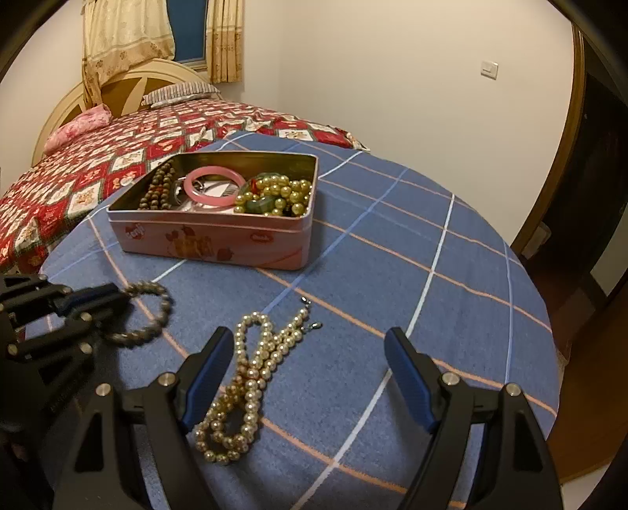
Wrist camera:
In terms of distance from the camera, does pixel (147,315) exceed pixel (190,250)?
No
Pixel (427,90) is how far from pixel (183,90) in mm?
About 1718mm
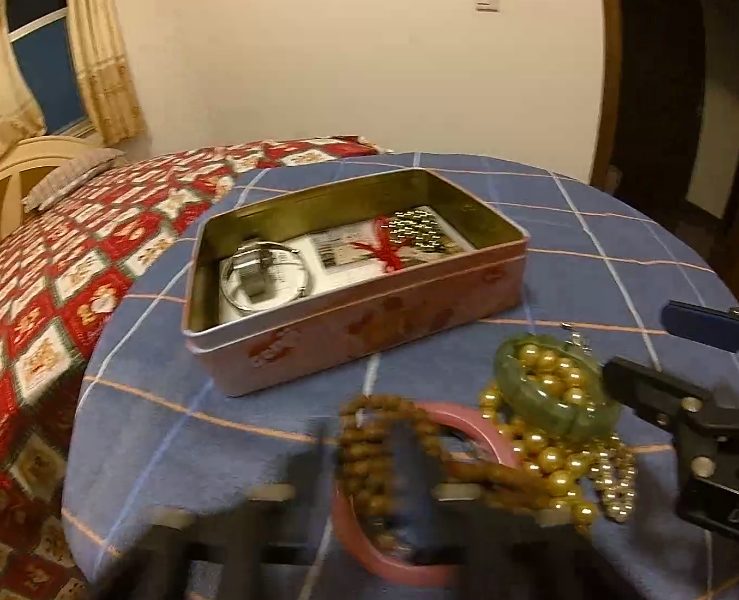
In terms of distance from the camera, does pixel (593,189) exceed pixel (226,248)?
Yes
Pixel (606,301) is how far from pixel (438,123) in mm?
About 1323mm
